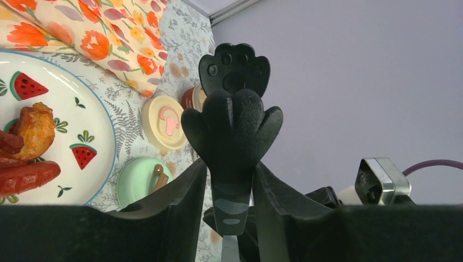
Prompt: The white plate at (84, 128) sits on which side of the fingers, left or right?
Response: Going by the photo, left.

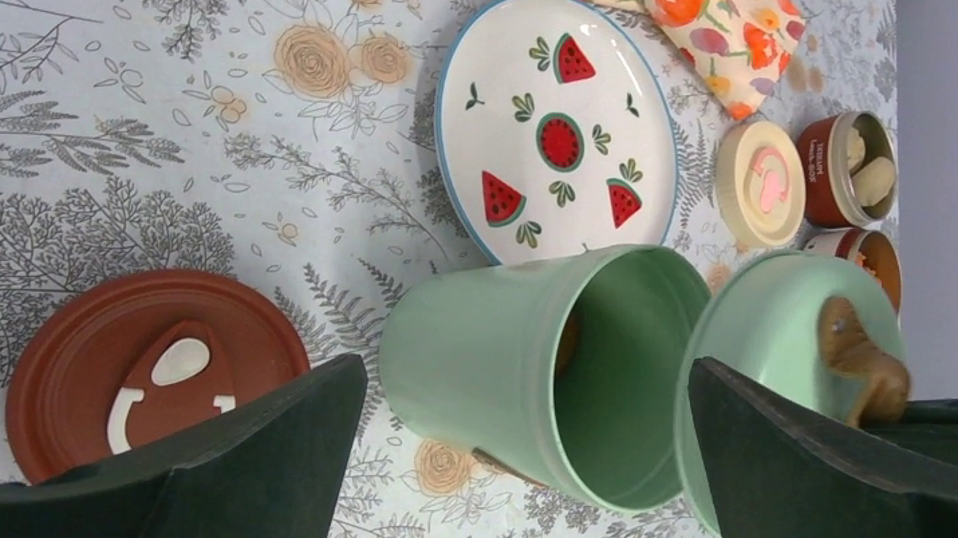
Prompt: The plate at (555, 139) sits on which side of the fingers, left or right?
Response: Going by the photo, right.

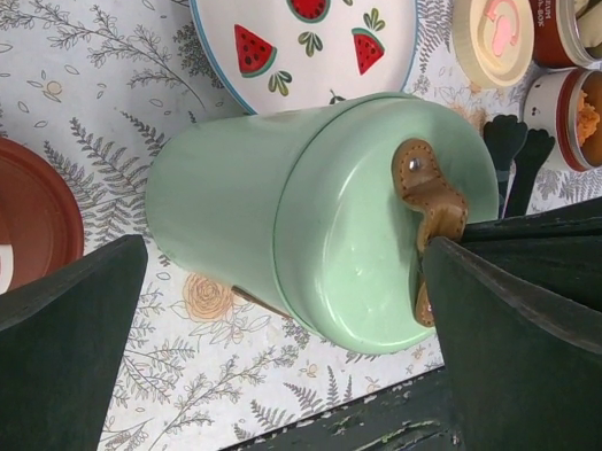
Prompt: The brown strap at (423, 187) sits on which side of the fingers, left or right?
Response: Going by the photo, right.

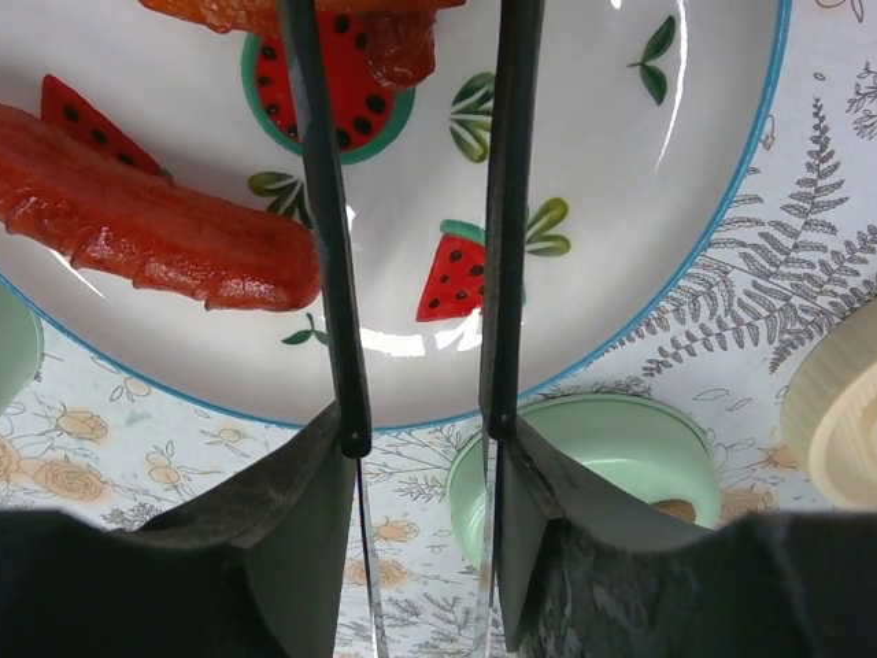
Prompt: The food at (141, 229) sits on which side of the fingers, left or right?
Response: Going by the photo, left.

